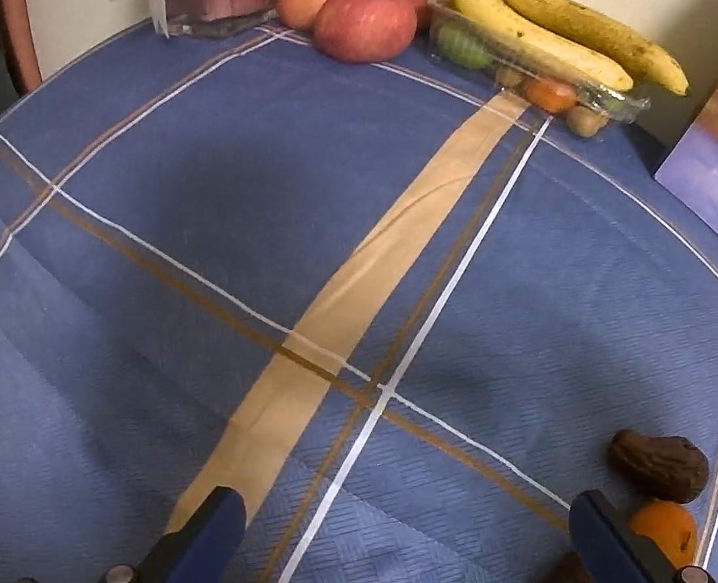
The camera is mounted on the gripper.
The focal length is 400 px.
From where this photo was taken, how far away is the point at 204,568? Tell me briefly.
The z-distance from the camera to the point at 204,568 is 72 mm.
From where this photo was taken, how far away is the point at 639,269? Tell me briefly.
The z-distance from the camera to the point at 639,269 is 205 mm.
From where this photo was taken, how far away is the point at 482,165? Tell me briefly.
The z-distance from the camera to the point at 482,165 is 228 mm.
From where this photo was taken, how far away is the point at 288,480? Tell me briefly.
The z-distance from the camera to the point at 288,480 is 130 mm.
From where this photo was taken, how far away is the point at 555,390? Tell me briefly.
The z-distance from the camera to the point at 555,390 is 159 mm.
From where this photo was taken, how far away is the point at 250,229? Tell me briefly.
The z-distance from the camera to the point at 250,229 is 186 mm.
